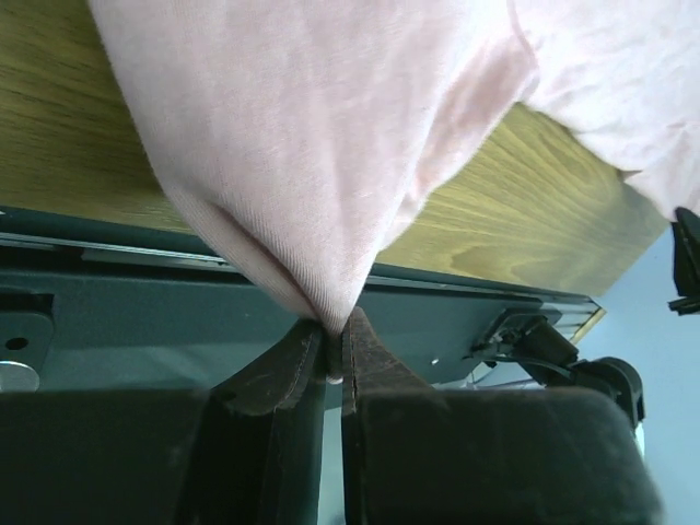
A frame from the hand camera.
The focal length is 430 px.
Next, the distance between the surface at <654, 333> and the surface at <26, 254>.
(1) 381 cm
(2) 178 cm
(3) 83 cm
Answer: 3
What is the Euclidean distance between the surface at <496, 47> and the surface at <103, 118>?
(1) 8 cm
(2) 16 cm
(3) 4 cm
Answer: 2
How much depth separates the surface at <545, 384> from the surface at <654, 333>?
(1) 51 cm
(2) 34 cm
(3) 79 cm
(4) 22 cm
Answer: 4
